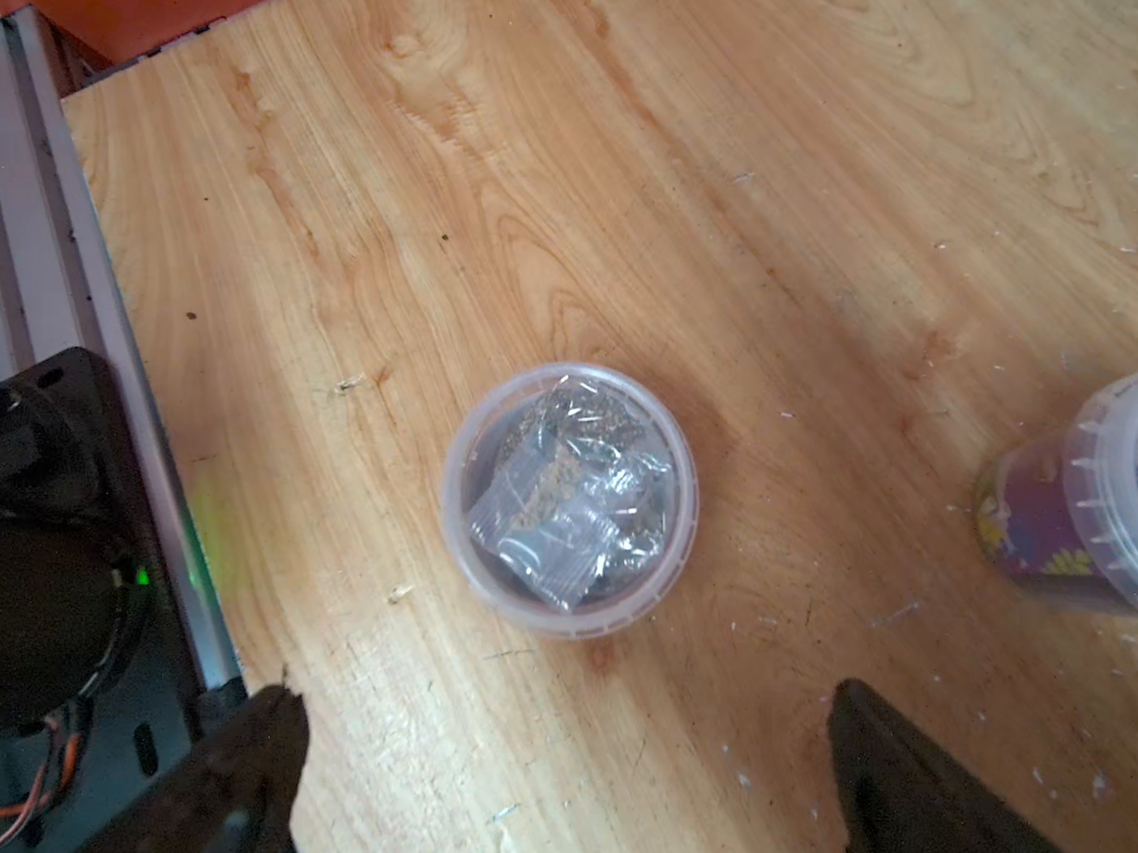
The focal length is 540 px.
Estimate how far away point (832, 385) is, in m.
0.22
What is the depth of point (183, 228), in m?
0.25
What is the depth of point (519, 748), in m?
0.18
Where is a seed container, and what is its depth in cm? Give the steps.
Position in the image: (568, 500)
Edges: (503, 385), (640, 616)
Span in pixels = √((640 - 503)² + (616 - 385)²) = 269 px
Physical span ≈ 6.7 cm
Depth = focal length × physical span / span in pixels = 540 × 6.7 / 269 = 13.4 cm
